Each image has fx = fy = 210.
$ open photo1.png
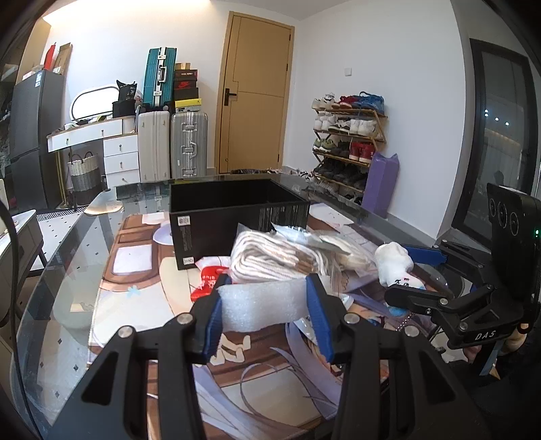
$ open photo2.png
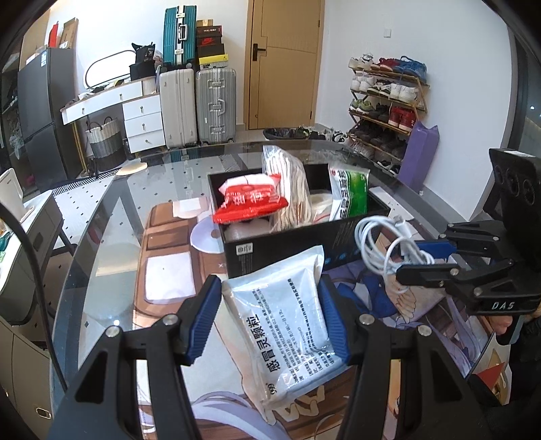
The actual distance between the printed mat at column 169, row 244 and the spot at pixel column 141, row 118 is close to 1.72 meters.
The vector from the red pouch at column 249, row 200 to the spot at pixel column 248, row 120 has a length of 2.36 meters.
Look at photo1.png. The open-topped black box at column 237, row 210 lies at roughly 0.23 meters from the camera.
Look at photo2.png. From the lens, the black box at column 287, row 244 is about 0.17 meters away.
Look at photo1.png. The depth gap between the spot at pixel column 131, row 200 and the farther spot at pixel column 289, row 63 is 1.70 meters.
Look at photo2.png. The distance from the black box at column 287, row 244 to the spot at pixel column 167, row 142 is 1.83 meters.
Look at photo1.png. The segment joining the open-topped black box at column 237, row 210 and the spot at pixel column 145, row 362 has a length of 0.18 meters.
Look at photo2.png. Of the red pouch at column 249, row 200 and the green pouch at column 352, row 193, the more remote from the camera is the green pouch.
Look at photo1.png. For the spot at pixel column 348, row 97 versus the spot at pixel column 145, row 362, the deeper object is the spot at pixel column 348, row 97.
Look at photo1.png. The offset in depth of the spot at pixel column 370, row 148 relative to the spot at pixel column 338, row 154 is -0.28 meters.
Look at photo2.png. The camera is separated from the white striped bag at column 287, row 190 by 0.20 meters.
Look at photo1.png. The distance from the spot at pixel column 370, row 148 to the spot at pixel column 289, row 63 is 1.79 meters.
